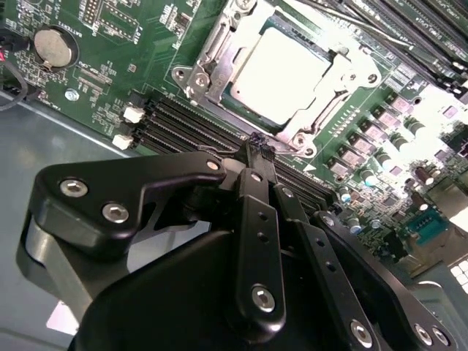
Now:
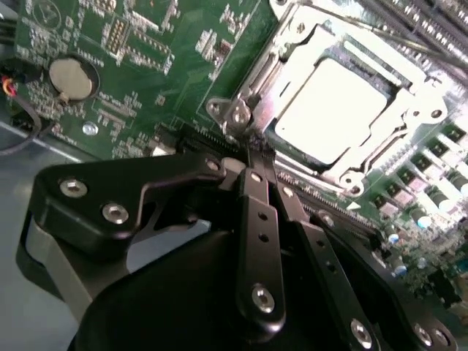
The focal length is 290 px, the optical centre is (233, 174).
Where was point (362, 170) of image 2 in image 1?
[312, 132]
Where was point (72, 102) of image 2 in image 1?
[54, 69]
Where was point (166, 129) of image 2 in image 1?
[137, 94]
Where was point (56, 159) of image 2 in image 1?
[41, 121]
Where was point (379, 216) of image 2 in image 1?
[333, 178]
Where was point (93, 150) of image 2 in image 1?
[76, 115]
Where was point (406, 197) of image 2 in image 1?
[354, 157]
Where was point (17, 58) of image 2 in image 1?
[6, 29]
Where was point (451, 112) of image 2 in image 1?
[385, 77]
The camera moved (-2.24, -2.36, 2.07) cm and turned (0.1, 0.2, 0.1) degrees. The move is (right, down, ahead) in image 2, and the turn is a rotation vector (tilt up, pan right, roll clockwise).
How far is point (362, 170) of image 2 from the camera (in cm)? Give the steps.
Match in image 1: (312, 132)
Lens distortion: small
With the camera's turn undone = (312, 132) rotated by (-0.1, -0.2, -0.1) degrees = (311, 132)
Parallax in x = 311 - 362 = -51 px
Pixels from centre = 311 - 233 = 78 px
Depth = (focal length * move right - pixels from centre * move ahead) / parallax = (290 * (-2.24) - 78 * 2.07) / (-51) = (-649.6 - 161.46) / (-51) = -811.06 / (-51) = 15.9 cm
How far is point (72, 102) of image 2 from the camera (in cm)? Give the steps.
Match in image 1: (54, 69)
Lens distortion: small
With the camera's turn undone = (54, 69) rotated by (-0.1, -0.2, -0.1) degrees = (53, 70)
Parallax in y = 70 - 102 = -32 px
Pixels from centre = 70 - 174 = -104 px
Depth = (focal length * move down - pixels from centre * move ahead) / parallax = (290 * (-2.36) - (-104) * 2.07) / (-32) = (-684.4 - (-215.28)) / (-32) = -469.12 / (-32) = 14.7 cm
